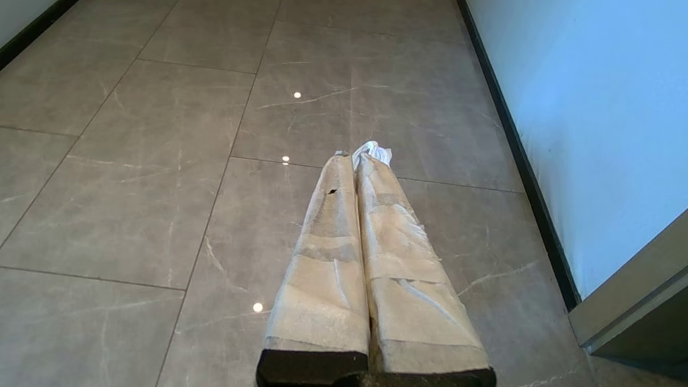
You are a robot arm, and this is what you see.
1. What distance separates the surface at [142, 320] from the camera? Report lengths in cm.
Roughly 79.4 cm.
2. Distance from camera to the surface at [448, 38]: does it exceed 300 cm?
No.
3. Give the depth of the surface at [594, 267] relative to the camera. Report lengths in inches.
Roughly 35.3 in.
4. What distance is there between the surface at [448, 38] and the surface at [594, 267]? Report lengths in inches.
Roughly 46.7 in.
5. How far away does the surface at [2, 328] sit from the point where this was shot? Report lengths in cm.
Roughly 73.6 cm.
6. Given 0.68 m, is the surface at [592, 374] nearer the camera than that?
No.
